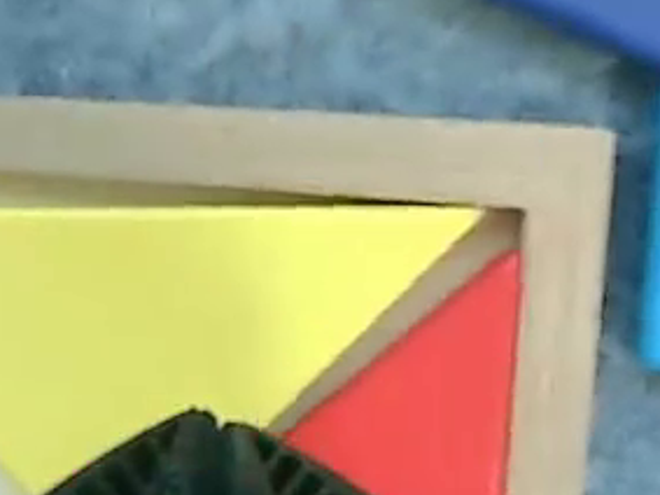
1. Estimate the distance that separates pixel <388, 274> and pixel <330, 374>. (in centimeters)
1.6 cm
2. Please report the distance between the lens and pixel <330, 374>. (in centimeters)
13.4 cm
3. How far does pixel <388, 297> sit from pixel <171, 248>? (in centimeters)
2.8 cm
